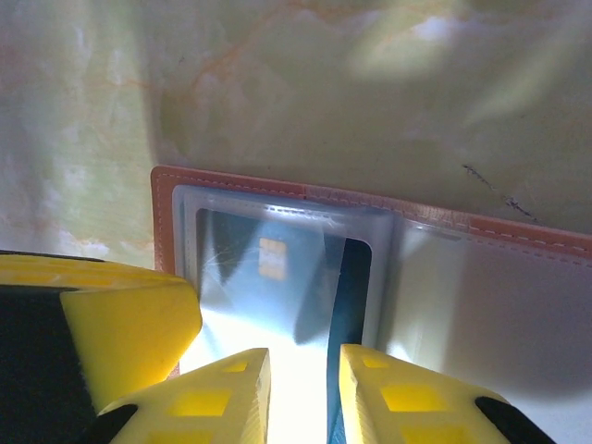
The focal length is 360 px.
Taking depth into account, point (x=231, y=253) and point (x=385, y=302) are 5 cm apart.
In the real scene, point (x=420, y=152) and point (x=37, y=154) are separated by 16 cm, point to point.
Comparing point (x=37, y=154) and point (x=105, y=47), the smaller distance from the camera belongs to point (x=105, y=47).
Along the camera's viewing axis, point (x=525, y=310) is 8 cm out.
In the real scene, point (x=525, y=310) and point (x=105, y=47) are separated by 15 cm, point to point.
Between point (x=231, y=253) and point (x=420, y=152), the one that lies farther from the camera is point (x=231, y=253).
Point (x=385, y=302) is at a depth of 10 cm.
